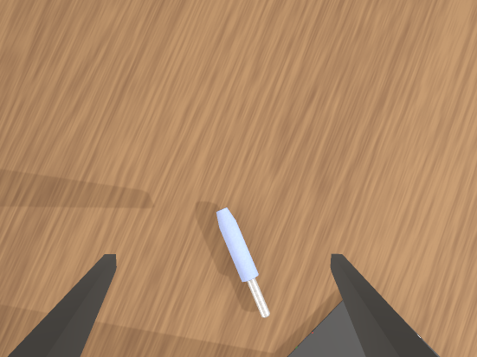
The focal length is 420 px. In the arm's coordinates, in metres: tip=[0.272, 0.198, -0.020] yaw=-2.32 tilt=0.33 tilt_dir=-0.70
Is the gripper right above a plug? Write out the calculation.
Plug: at (241, 257)
Going straight down, the gripper lands at: (225, 244)
Gap right in the image ≈ 0.007 m
Gap up in the image ≈ -0.004 m
Image right, in the arm's axes = (cos(yaw), sin(yaw)) = (cos(-2.32), sin(-2.32)) = (-0.681, -0.732)
Image up, in the arm's axes = (-sin(yaw), cos(yaw)) = (0.732, -0.681)
Move = gap right × image right + gap up × image up = 0.007 × (-0.681, -0.732) + (-0.004) × (0.732, -0.681) = (-0.008, -0.002) m
New position = tip + move = (0.272, 0.198) + (-0.008, -0.002) = (0.264, 0.196) m
Distance to move = √((-0.008)² + (-0.002)²) = 0.008 m
Lined up (within 0.02 m)? 0.008 < 0.02, so yes
